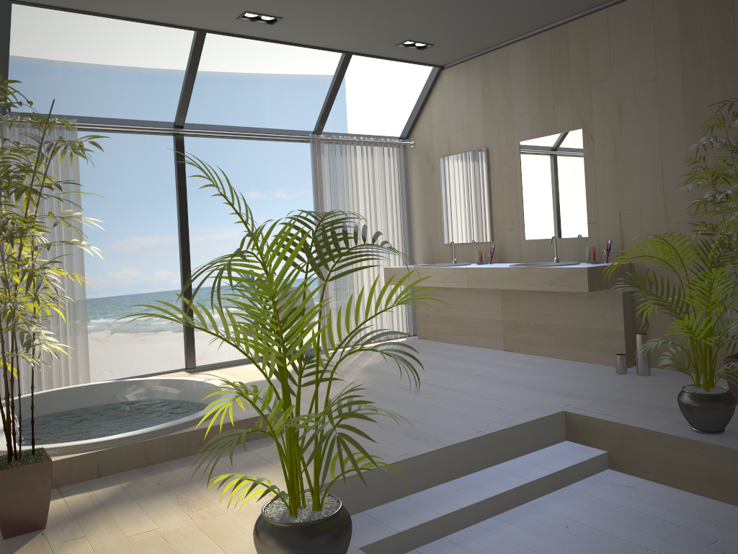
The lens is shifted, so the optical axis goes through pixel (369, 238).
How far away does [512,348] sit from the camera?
18.4 feet

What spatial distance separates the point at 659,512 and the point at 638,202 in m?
2.46

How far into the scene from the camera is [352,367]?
5.32 meters

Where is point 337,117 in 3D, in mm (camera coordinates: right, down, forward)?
(-832, -3220, 16926)

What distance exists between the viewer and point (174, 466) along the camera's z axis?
10.1ft

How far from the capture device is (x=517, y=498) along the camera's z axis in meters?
3.04

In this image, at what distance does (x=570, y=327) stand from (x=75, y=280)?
153 inches

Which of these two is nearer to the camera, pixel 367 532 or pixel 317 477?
pixel 317 477

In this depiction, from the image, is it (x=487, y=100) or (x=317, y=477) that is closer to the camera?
(x=317, y=477)

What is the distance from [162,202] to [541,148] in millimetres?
11898

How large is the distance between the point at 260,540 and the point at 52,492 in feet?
4.88

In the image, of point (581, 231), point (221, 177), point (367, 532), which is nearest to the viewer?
point (367, 532)

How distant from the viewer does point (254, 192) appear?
16.3 metres

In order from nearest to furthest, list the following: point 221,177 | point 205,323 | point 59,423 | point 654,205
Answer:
point 205,323 → point 59,423 → point 654,205 → point 221,177

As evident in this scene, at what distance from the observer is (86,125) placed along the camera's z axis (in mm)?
4939

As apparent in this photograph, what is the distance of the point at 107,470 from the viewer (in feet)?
9.86

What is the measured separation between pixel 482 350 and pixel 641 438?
254 centimetres

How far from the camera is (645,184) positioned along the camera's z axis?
467 cm

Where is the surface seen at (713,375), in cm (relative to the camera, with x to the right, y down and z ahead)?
(173, 69, 320)

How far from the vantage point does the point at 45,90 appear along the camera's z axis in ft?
46.7

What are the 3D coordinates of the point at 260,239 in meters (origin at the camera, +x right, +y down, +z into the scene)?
(-2.77, 0.01, 16.28)

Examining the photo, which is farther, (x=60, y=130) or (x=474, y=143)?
(x=474, y=143)

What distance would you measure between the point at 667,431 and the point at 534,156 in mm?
2836
